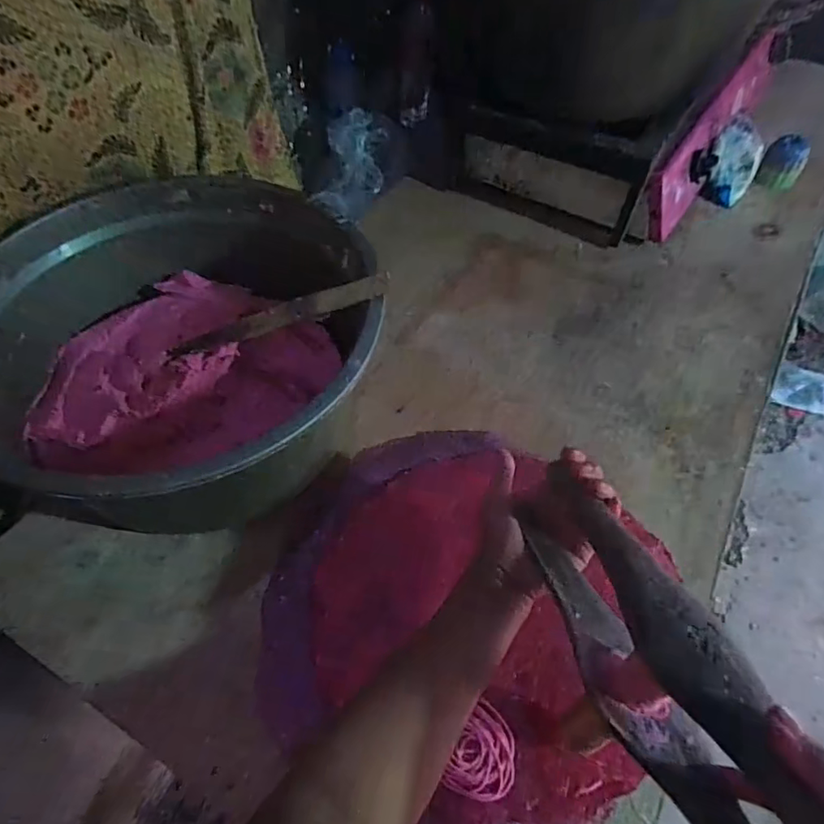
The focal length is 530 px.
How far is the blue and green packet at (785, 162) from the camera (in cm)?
86.6
